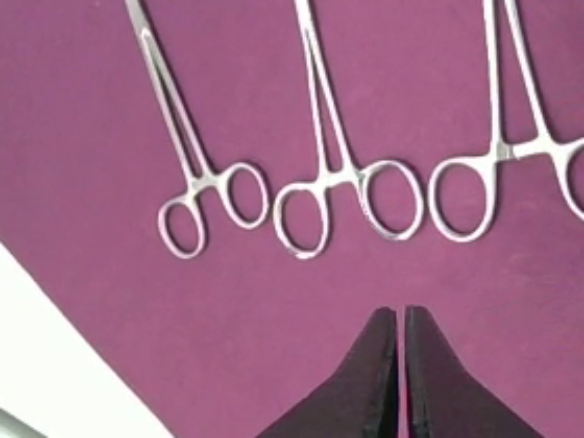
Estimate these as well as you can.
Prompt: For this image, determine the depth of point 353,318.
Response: 297 mm

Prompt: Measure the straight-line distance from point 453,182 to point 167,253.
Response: 133 mm

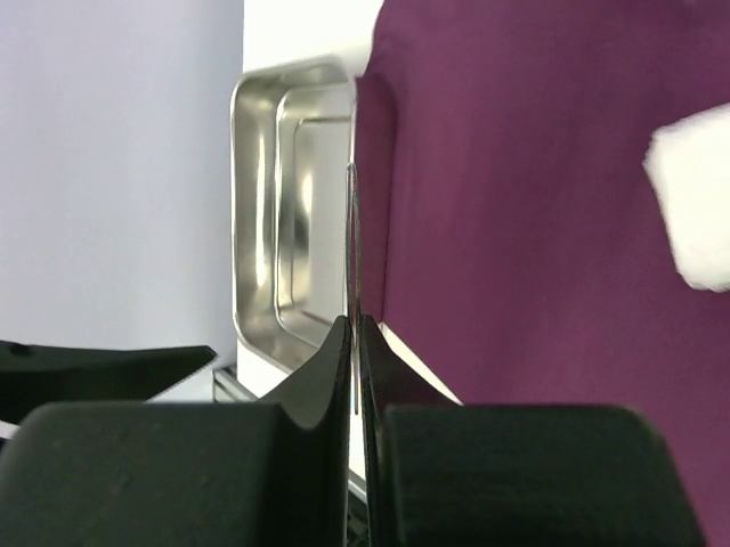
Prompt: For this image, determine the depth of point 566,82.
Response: 223 mm

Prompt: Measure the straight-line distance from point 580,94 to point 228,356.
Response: 481 mm

